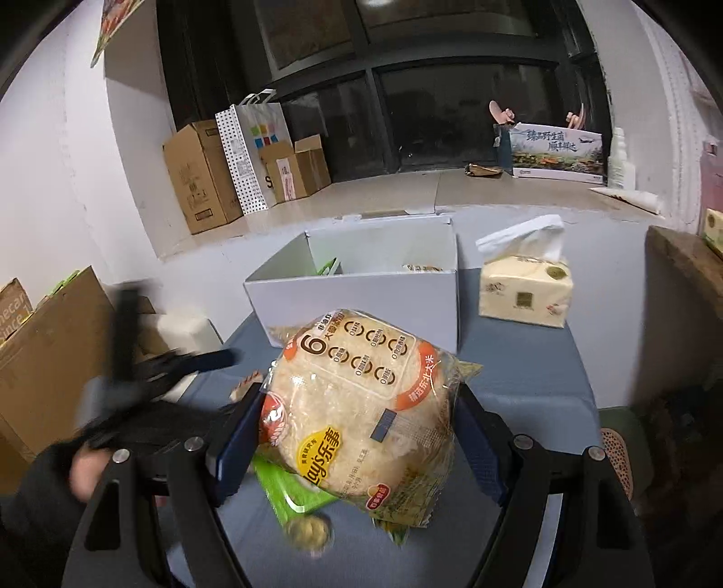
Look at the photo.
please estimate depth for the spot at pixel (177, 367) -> Roughly 205mm.
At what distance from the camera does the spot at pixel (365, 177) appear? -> It's about 993mm away.
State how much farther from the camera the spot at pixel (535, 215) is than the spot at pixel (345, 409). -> 297mm behind.
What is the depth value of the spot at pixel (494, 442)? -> About 71mm.
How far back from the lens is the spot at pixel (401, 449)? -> I'd say 94mm.
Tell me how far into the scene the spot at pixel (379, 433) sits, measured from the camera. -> It's about 95mm away.
